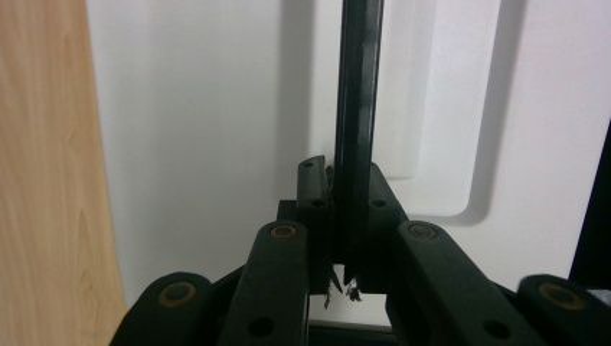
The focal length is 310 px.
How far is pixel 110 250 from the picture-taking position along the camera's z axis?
34.3 cm

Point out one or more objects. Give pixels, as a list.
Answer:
- black handle (356,108)

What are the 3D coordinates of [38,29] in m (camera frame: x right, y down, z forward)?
(-0.252, -0.136, 0.294)

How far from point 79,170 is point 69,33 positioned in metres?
0.133

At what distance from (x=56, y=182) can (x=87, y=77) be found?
4.62 inches

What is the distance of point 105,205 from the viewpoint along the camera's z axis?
329mm

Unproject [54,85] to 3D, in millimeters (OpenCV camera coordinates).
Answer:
(-246, -85, 304)

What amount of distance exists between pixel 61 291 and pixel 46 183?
13.2 centimetres

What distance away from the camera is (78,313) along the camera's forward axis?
0.366m

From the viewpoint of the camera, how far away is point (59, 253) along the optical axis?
0.346 m

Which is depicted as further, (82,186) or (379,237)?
(82,186)

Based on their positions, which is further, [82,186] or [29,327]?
[29,327]

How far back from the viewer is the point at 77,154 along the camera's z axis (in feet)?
1.042

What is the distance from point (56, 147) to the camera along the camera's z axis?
1.042ft

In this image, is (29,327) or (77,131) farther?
(29,327)

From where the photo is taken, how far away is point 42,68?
30.2 centimetres

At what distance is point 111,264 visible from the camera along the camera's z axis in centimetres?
34.8

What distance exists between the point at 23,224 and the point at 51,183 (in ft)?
0.202
